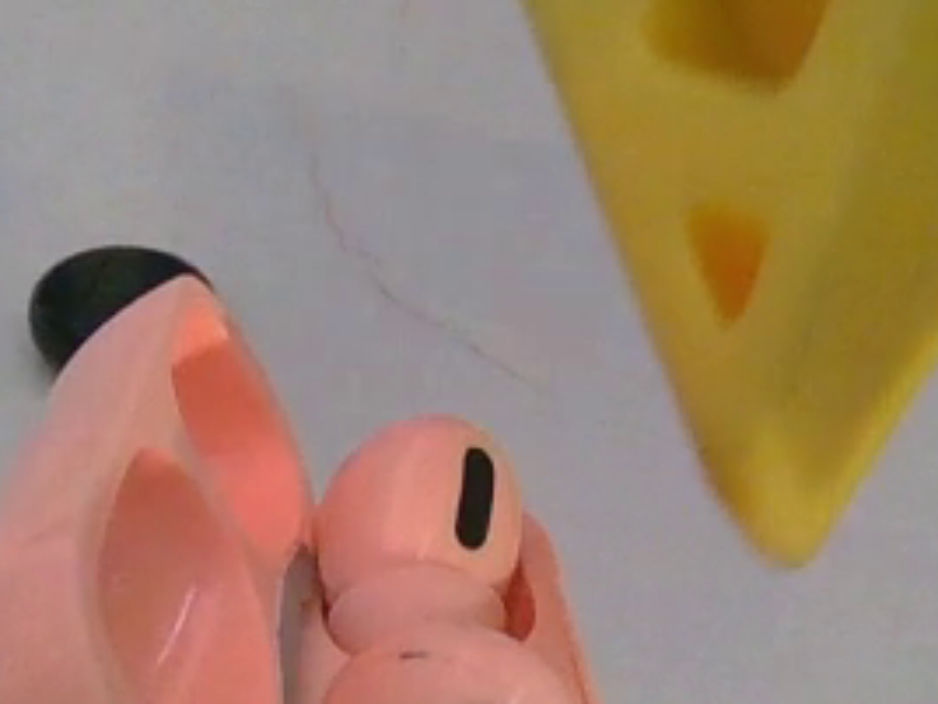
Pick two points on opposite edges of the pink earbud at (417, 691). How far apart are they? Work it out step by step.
Real span ≈ 1.4 cm
Edge pixels: (316, 691), (572, 691)
Apparent span = 572 - 316 = 256 px
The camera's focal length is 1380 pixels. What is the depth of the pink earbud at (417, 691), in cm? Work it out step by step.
Depth = focal length · real span / apparent span = 1380 · 1.4 / 256 = 7.5 cm
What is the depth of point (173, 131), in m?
0.46
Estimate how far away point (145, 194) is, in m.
0.43
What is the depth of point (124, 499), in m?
0.08
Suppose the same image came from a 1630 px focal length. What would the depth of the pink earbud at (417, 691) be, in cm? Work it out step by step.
Depth = focal length · real span / apparent span = 1630 · 1.4 / 256 = 8.9 cm
